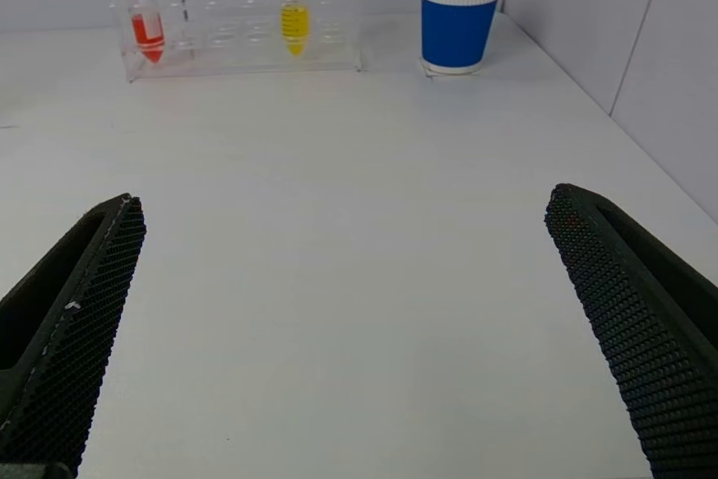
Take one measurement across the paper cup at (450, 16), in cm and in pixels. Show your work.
Actual size ≈ 6.4 cm
Edges: (421, 16), (493, 16)
Size in the image = 493 − 421 = 72 px
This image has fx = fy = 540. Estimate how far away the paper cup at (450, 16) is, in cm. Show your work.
Depth = focal length × actual size ÷ size in the image = 540 × 6.4 ÷ 72 = 48.0 cm
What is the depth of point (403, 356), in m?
0.26
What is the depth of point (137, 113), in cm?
48.0
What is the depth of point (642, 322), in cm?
8.8
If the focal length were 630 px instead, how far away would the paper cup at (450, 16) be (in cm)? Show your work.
Depth = focal length × actual size ÷ size in the image = 630 × 6.4 ÷ 72 = 56.0 cm
